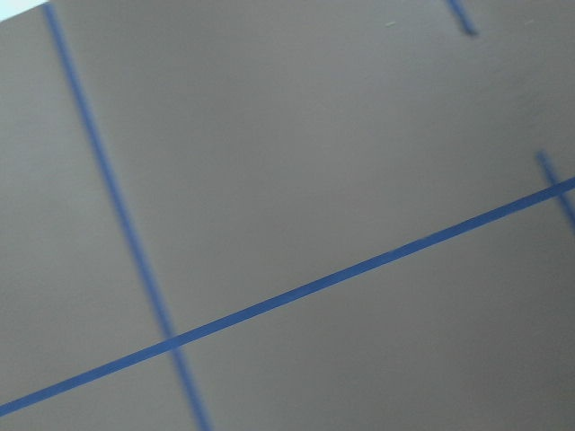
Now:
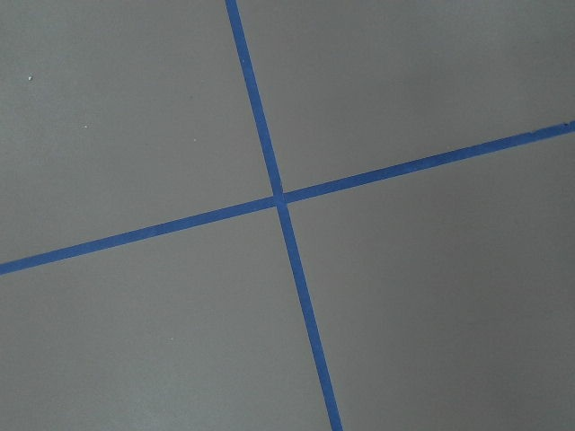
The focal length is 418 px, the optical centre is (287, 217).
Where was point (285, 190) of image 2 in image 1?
[178, 332]
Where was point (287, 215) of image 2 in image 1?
[183, 356]
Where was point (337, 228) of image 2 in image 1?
[230, 364]
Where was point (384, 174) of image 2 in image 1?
[267, 306]
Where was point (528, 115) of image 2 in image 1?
[392, 232]
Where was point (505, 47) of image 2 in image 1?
[360, 174]
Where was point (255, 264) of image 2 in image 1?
[156, 410]
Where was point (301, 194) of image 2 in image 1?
[192, 335]
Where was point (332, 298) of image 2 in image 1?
out of view
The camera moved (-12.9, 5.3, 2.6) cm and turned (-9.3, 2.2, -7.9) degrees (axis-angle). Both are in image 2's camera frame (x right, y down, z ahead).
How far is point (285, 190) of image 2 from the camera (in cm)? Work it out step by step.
In image 1: (178, 332)
Lens distortion: small
Without the rotation = (178, 332) rotated by (9.3, -2.2, 7.9) degrees = (154, 246)
Shift in x = 154 - 285 = -131 px
Pixels from centre = 154 - 287 = -133 px
Depth = (focal length · move right - pixels from centre · move ahead) / shift = (418 · (-12.9) - (-133) · 2.6) / (-131) = (-5392.2 - (-345.8)) / (-131) = -5046.4 / (-131) = 38.5 cm
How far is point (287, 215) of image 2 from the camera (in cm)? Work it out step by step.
In image 1: (183, 356)
Lens distortion: small
Without the rotation = (183, 356) rotated by (9.3, -2.2, 7.9) degrees = (157, 269)
Shift in x = 157 - 287 = -130 px
Pixels from centre = 157 - 287 = -130 px
Depth = (focal length · move right - pixels from centre · move ahead) / shift = (418 · (-12.9) - (-130) · 2.6) / (-130) = (-5392.2 - (-338)) / (-130) = -5054.2 / (-130) = 38.9 cm
